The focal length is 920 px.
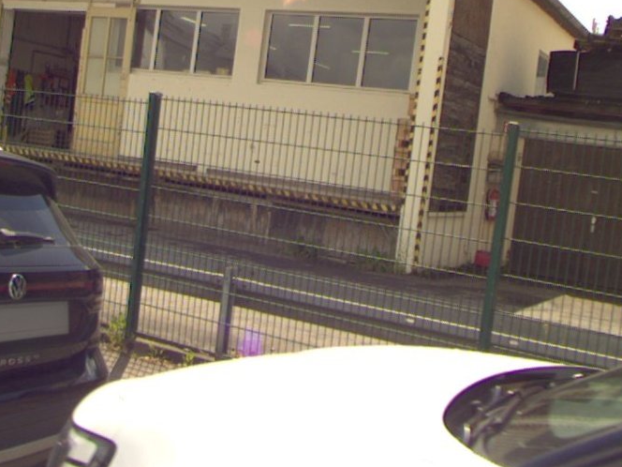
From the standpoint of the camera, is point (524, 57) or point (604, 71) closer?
point (604, 71)

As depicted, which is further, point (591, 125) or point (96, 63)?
point (96, 63)

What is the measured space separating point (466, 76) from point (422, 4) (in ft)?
6.83

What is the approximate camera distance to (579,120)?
594 inches

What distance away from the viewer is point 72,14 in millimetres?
19247

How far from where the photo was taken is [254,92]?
16866 mm

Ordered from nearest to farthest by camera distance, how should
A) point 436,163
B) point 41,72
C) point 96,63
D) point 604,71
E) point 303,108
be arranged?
1. point 436,163
2. point 604,71
3. point 303,108
4. point 96,63
5. point 41,72

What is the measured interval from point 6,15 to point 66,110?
3.63m

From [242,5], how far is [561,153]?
6.24 metres

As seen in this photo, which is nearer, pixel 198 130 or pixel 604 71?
pixel 604 71

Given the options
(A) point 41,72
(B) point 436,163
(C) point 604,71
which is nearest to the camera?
(B) point 436,163

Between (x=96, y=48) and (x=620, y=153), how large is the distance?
1016cm

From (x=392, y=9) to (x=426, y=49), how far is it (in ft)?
8.88

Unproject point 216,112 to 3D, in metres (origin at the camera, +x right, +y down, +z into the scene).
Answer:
(-1.79, -2.20, 17.23)

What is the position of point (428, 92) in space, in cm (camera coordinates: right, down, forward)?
(164, -194, 1321)

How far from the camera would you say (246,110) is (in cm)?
1694

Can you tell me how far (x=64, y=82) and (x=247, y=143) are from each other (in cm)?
840

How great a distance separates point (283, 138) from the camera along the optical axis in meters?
16.6

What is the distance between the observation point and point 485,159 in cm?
1549

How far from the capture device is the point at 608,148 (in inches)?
595

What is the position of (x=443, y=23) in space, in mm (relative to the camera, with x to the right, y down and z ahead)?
(1839, -2849, 13116)

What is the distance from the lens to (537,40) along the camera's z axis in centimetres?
1749

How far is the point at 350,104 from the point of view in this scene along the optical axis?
1603cm
